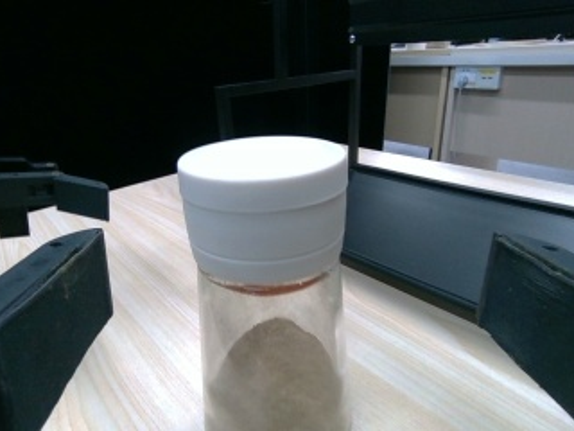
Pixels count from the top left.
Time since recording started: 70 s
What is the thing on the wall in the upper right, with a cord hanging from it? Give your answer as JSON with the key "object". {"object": "power outlet with a plug in it"}
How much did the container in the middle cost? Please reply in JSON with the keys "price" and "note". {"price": null, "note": "The photo doesn't show what the container cost."}
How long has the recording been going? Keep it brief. 70 seconds
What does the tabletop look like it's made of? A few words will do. Light-coloured wood or wood laminate
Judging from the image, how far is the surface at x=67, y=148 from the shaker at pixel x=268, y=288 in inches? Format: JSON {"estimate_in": 50.9}
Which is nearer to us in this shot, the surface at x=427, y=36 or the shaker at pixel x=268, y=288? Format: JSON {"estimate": "shaker at pixel x=268, y=288"}
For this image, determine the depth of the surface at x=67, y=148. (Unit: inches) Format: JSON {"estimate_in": 46.9}
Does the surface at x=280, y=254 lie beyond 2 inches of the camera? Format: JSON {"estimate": true}
